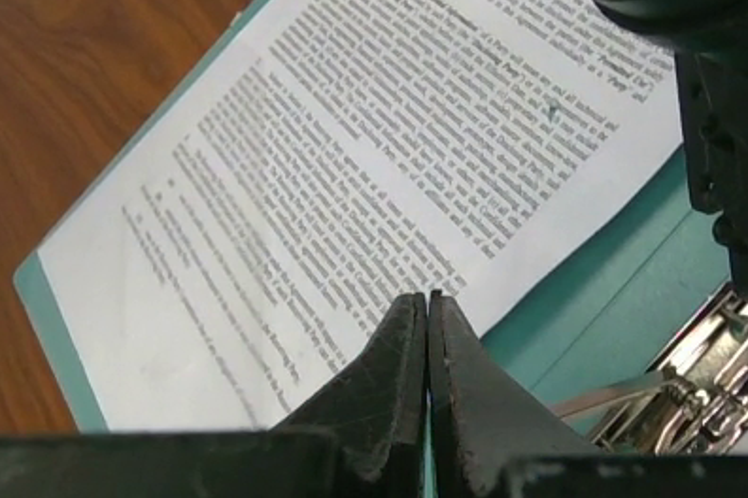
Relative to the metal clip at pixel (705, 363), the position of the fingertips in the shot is higher.
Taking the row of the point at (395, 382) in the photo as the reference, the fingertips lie above it.
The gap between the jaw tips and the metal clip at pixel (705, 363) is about 90 mm.
